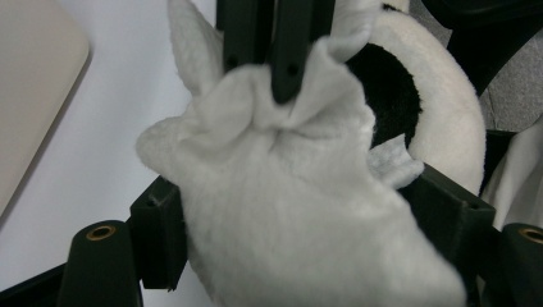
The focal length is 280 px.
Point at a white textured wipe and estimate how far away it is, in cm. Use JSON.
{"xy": [306, 237], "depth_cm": 6.3}
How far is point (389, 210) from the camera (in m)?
0.062
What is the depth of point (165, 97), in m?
0.266
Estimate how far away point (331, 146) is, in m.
0.064
